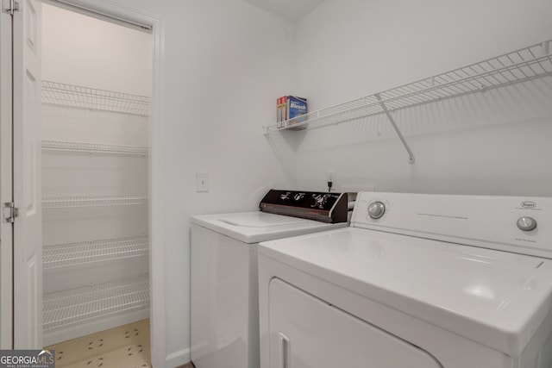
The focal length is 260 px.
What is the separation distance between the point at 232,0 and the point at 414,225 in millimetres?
1950

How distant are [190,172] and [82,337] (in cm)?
159

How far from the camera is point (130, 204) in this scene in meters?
2.29

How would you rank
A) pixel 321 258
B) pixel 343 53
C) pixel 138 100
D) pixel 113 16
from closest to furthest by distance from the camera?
pixel 321 258
pixel 113 16
pixel 343 53
pixel 138 100

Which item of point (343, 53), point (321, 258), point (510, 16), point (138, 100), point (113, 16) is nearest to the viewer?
point (321, 258)

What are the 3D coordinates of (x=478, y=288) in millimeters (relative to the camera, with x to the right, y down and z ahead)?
(465, 240, 602)

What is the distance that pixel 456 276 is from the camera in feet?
2.22

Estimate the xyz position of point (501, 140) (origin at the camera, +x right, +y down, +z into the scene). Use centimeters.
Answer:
(99, -19, 115)

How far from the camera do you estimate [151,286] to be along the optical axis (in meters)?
1.61

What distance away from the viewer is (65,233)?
208cm

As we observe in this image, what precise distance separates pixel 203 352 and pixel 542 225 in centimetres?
167

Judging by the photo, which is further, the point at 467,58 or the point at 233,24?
the point at 233,24

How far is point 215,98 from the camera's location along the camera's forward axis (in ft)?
6.09

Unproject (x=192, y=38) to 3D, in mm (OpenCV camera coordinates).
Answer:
(-560, -981, 1762)

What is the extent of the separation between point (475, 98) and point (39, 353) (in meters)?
2.39

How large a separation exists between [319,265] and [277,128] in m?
1.46

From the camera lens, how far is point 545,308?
0.55 meters

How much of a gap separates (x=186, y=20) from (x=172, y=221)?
52.2 inches

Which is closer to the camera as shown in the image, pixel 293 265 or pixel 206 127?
pixel 293 265

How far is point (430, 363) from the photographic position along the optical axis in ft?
1.74

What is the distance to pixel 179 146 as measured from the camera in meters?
1.71

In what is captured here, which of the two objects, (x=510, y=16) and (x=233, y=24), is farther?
(x=233, y=24)

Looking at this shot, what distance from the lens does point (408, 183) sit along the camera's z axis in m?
1.46
